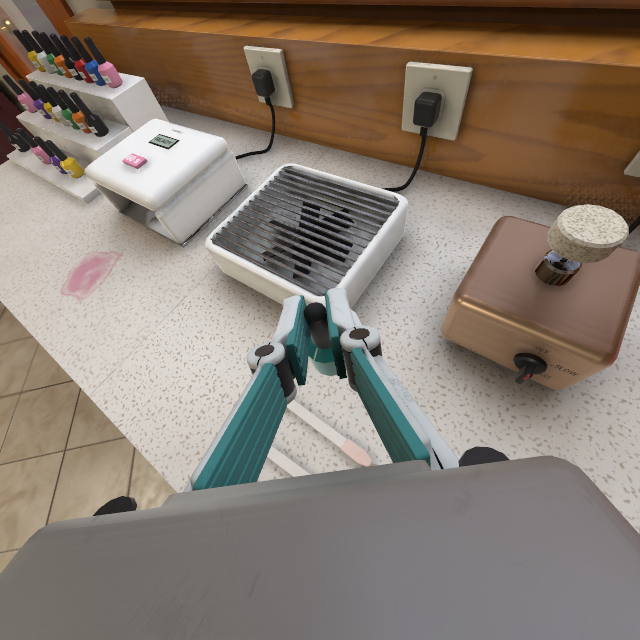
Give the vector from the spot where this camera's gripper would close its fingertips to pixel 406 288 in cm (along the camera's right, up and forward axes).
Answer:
(11.5, 4.3, 21.8)

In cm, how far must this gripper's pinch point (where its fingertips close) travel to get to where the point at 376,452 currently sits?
19.5

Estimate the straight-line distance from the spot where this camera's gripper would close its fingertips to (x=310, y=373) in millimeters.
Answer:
193

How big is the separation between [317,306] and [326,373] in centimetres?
6.8

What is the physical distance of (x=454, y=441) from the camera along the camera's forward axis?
295 millimetres

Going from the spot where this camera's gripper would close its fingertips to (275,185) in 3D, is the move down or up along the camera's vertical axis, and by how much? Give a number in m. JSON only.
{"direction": "up", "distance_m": 0.206}

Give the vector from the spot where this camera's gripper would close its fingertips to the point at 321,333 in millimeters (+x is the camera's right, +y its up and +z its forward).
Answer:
(2, -7, 3)

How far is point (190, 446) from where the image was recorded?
33.5 cm

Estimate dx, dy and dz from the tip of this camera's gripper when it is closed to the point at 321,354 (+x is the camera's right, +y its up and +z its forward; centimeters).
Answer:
(0.2, -2.1, 2.2)

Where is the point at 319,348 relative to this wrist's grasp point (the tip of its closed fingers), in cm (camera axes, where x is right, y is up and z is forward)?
(0.1, -1.7, 2.1)

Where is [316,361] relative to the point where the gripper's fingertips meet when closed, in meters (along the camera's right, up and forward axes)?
(-0.001, -0.026, 0.025)

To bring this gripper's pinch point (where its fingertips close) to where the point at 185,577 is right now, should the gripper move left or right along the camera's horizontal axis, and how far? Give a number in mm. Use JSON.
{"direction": "left", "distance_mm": 18}

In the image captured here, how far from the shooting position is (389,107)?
447mm

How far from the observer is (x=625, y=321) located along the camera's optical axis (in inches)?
9.44

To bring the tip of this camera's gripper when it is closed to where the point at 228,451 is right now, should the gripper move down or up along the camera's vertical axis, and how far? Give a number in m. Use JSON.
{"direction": "down", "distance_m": 0.037}

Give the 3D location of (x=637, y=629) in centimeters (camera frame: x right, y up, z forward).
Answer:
(3.2, -3.1, 3.0)

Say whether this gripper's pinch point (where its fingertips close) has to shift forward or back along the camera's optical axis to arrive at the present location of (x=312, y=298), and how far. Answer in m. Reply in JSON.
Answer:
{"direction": "forward", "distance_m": 0.161}

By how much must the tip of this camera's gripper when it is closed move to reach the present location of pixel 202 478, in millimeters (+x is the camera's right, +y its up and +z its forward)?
(-30, -40, -95)

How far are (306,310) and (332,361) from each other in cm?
4.7
